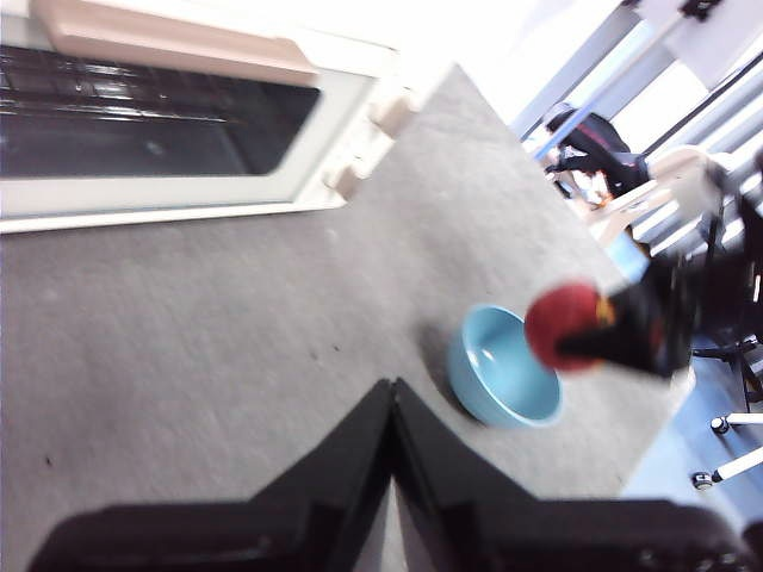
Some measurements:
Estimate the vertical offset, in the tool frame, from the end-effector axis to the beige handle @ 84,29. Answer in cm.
9.2 cm up

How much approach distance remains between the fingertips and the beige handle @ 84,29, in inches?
5.4 in

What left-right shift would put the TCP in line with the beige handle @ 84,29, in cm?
12.5 cm left

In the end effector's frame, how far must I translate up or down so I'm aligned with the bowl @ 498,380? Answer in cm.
20.8 cm down

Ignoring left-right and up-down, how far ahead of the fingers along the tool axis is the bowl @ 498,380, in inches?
14.6 in

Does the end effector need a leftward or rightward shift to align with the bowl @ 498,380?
right

